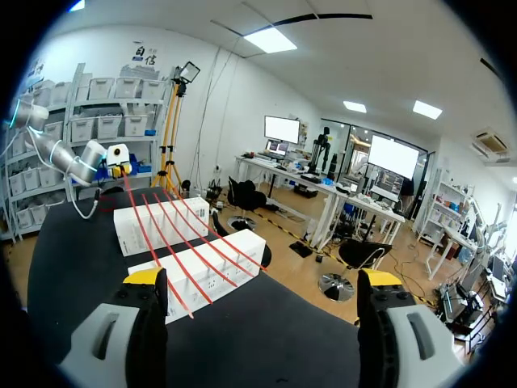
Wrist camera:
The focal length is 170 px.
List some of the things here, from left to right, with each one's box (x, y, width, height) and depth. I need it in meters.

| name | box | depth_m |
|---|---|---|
| white rectangular box | [114, 195, 95, 61] | 0.326 |
| white storage bin | [124, 115, 24, 22] | 1.279 |
| white rectangular box | [128, 230, 138, 94] | 0.344 |
| white storage bin | [141, 80, 25, 19] | 1.267 |
| black chair | [212, 211, 60, 57] | 1.001 |
| black chair | [228, 177, 39, 53] | 1.933 |
| computer monitor | [264, 116, 37, 28] | 2.399 |
| black chair | [318, 238, 74, 64] | 1.039 |

